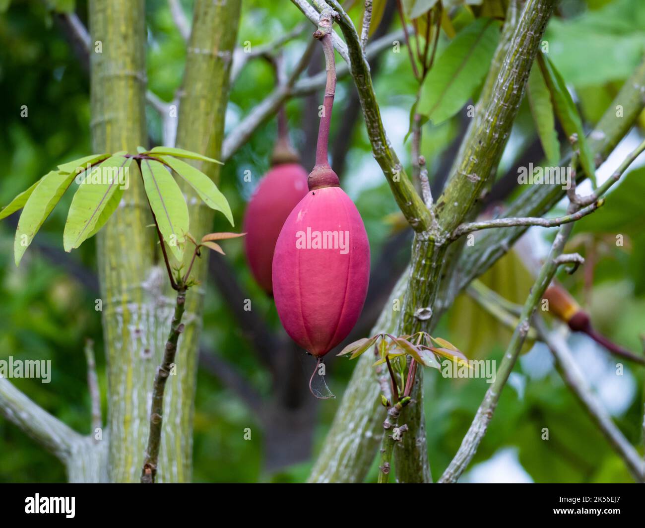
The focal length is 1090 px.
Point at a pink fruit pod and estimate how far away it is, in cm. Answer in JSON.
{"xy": [320, 270], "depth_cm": 80.1}
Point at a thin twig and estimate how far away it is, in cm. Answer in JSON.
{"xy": [506, 363], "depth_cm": 94.4}
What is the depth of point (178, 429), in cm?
114.5
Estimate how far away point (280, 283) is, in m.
0.813
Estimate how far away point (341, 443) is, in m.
1.161
